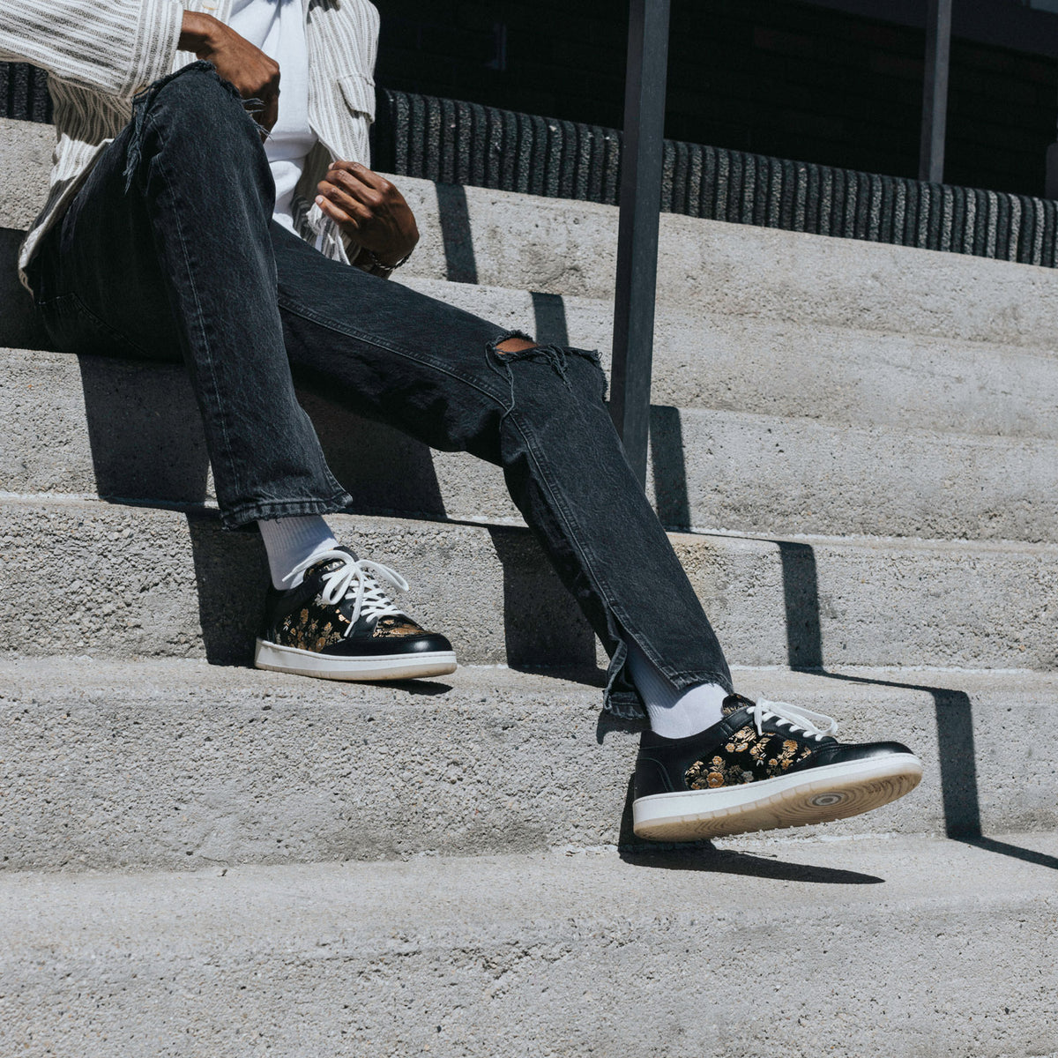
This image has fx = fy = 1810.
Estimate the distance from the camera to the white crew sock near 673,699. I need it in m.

1.91 meters

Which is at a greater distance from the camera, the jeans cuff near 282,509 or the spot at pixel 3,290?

the spot at pixel 3,290

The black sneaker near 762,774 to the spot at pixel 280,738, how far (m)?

0.49 meters

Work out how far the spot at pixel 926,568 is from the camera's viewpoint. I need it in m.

2.32 meters

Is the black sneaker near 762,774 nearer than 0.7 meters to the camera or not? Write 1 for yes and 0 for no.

0

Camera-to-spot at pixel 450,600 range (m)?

2.09 meters

